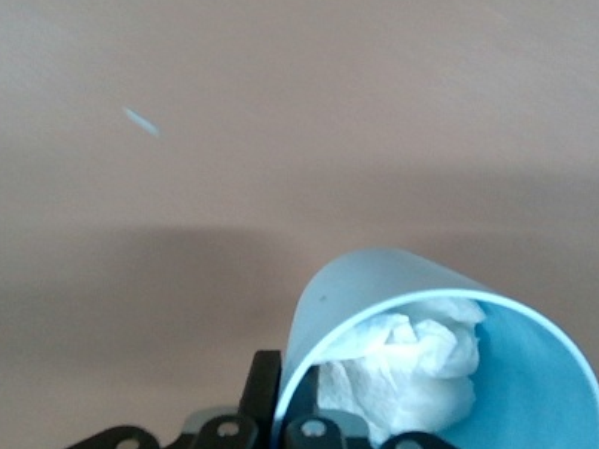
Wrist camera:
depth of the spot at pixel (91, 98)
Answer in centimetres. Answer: 27.1 centimetres
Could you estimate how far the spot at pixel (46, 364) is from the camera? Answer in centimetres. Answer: 29.2 centimetres
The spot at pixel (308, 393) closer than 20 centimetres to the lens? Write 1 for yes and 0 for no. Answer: 1
